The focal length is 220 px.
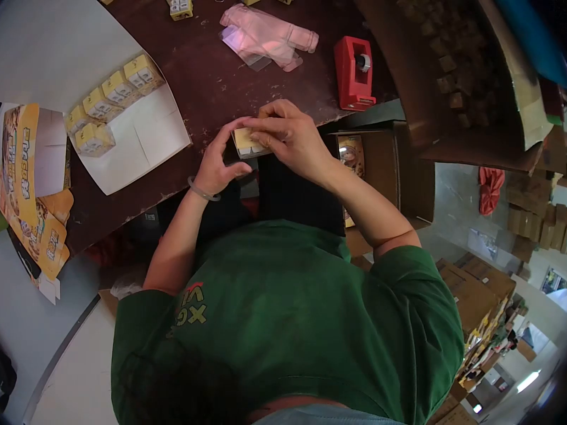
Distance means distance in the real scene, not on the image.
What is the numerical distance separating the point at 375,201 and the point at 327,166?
10.4cm

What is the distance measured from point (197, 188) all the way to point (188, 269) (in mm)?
142

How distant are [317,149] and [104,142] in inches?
15.11

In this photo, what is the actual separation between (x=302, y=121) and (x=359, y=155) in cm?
64.3

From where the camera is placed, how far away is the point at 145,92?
0.303 m

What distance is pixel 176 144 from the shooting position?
1.140 ft

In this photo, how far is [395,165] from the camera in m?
0.670

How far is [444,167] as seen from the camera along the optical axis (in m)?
1.136

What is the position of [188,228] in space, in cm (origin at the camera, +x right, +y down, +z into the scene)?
(-16.0, 2.9, 34.6)

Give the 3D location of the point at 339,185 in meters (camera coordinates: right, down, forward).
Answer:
(0.082, -0.039, 0.305)

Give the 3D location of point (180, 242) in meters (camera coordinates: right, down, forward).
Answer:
(-0.174, 0.053, 0.337)

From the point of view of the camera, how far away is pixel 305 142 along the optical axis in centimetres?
27.2

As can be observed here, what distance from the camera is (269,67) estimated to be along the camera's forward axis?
35.6 centimetres

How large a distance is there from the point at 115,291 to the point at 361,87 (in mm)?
921

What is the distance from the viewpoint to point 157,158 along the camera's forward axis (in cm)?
34.4

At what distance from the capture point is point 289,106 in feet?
0.896

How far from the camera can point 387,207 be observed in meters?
0.341

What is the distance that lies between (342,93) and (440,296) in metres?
0.385
